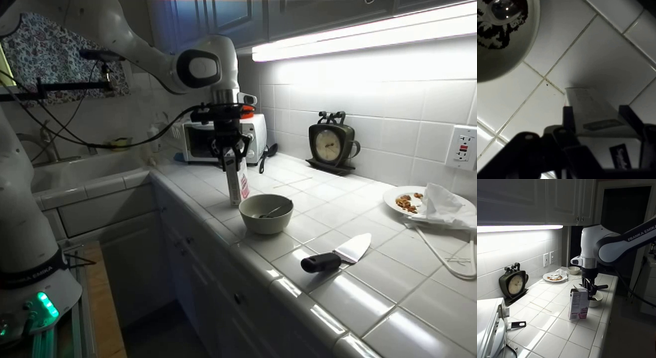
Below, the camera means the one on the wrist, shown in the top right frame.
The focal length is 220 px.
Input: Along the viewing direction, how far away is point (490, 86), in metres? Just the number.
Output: 0.297
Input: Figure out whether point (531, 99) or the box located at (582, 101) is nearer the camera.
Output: box located at (582, 101)
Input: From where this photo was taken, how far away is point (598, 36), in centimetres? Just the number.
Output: 28.1
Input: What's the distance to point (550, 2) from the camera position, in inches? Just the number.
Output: 10.6
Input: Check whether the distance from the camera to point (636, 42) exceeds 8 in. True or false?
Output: True
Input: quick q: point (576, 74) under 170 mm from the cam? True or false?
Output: False
